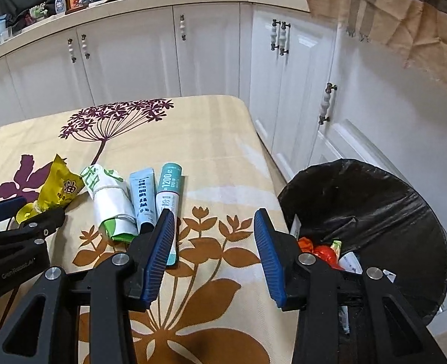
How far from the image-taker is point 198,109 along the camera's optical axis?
0.952 feet

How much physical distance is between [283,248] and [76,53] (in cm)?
111.3

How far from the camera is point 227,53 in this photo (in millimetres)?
959

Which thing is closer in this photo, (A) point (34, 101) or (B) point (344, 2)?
(B) point (344, 2)

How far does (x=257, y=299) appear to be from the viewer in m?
0.131

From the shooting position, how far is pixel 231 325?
0.120m

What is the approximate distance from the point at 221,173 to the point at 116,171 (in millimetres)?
103

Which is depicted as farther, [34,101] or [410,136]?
[34,101]

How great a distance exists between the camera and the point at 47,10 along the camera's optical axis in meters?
0.885

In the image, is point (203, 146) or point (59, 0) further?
point (59, 0)

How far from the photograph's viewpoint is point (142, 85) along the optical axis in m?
0.972

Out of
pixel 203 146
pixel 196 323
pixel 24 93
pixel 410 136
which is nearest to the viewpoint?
pixel 196 323

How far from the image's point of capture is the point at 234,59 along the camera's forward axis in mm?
987

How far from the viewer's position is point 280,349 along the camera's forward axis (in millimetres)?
107

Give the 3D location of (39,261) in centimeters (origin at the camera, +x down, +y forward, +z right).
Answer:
(5.2, 10.3, -11.1)

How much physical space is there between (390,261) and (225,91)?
1.043m

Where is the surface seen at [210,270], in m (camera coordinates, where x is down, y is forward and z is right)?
(0.058, 0.146, -0.008)

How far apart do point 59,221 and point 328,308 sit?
0.646 feet

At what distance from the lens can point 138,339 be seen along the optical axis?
11.1 centimetres

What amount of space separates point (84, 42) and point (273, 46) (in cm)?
79.0

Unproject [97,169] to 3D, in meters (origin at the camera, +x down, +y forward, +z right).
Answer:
(-0.009, 0.179, -0.108)

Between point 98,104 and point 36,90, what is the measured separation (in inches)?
14.29

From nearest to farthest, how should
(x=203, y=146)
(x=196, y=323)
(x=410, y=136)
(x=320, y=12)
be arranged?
(x=196, y=323), (x=203, y=146), (x=410, y=136), (x=320, y=12)
